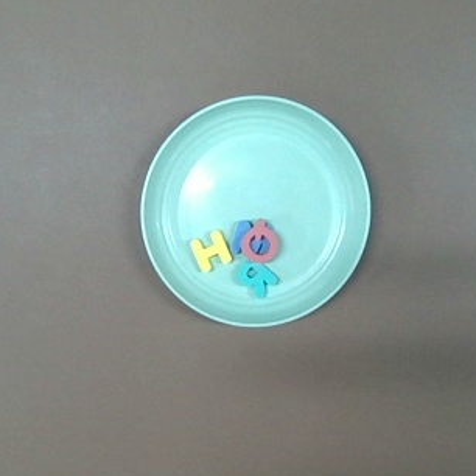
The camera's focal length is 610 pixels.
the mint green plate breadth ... 0.200 m
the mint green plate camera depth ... 0.539 m
